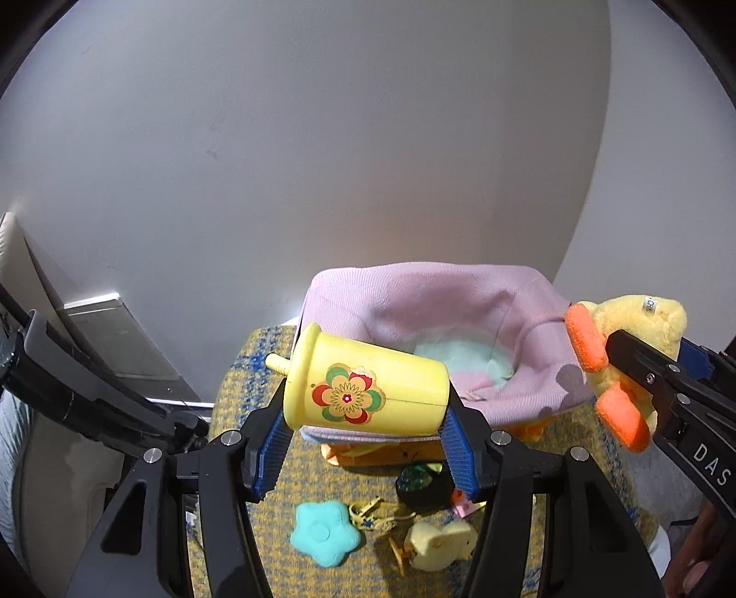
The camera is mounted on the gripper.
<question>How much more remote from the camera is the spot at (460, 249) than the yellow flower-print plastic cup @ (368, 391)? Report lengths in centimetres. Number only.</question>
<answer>34.0</answer>
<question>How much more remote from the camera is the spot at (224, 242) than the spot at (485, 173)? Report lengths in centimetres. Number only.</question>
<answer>5.8</answer>
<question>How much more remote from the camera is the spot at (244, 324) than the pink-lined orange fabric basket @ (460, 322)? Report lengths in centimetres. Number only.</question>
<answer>16.4</answer>
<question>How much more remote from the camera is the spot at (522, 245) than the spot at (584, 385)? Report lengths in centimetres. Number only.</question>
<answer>21.6</answer>
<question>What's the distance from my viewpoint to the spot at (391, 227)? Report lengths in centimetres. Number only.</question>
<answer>39.8</answer>
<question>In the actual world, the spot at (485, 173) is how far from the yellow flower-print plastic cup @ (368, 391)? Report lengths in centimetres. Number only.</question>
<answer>37.1</answer>
